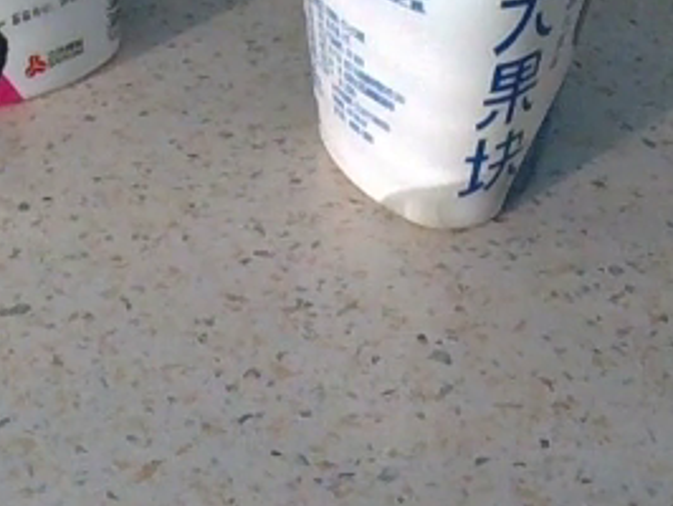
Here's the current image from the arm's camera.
Which is the more distant of the point at (656,325) and the point at (142,112)? -> the point at (142,112)
In terms of distance to the camera, which is greater: the point at (327,446) or the point at (292,284)? -> the point at (292,284)
I'd like the distance from the camera to the point at (535,332). -> roughly 0.234m
